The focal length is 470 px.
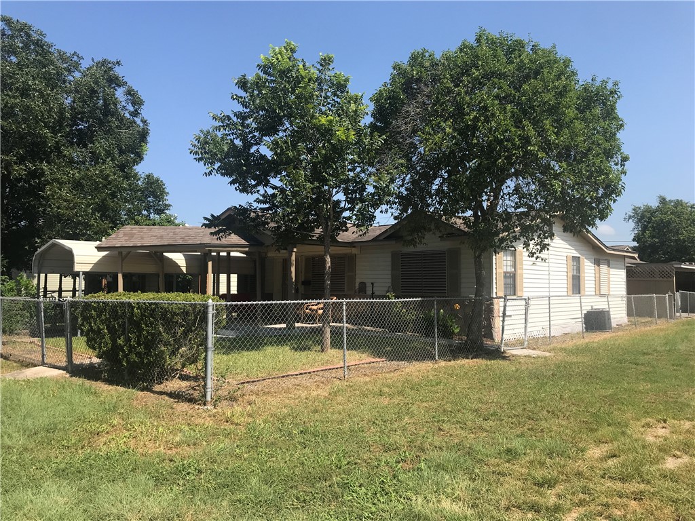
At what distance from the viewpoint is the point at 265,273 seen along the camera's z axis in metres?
18.3

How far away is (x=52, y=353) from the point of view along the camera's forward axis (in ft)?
30.5

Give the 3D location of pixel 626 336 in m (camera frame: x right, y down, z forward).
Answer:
(8.38, 2.28, 14.03)

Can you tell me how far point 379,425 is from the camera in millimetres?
5191

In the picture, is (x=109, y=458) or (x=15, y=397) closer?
(x=109, y=458)

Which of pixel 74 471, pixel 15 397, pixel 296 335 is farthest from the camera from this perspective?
pixel 296 335

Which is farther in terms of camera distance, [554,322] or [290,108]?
[554,322]

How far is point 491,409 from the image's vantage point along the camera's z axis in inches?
232

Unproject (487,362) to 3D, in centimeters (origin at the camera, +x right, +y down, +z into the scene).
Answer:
(281, 205, 934)

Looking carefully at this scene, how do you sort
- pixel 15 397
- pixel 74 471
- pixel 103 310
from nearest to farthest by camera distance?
pixel 74 471 → pixel 15 397 → pixel 103 310

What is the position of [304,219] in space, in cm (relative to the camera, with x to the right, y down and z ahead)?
(-97, -93, 1052)

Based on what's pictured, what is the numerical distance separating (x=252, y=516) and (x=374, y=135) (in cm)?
826

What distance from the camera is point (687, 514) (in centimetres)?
325

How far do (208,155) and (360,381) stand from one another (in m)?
5.65

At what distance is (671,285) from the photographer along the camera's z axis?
23734mm

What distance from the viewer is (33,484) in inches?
143

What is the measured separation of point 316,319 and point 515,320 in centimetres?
596

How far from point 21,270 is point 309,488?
22.6 m

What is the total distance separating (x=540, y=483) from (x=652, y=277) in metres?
25.1

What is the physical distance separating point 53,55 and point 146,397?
63.6 feet

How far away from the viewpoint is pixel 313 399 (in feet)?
20.5

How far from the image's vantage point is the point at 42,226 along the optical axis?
17250 mm

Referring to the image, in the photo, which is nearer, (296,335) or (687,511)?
(687,511)
